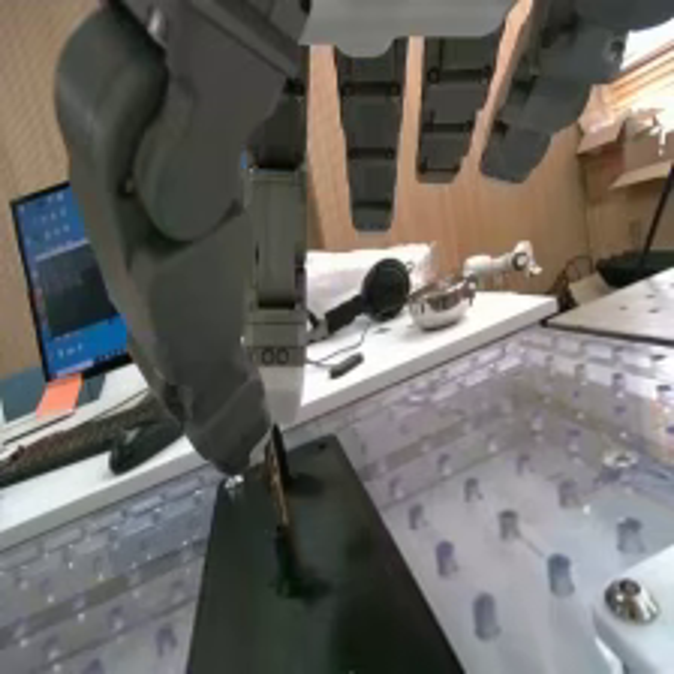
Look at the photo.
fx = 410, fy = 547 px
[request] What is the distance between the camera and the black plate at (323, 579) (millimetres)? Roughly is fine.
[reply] 131 millimeters
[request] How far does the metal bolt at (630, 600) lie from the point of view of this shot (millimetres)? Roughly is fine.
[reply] 91 millimeters
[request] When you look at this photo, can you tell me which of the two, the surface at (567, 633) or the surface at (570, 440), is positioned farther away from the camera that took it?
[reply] The surface at (570, 440)
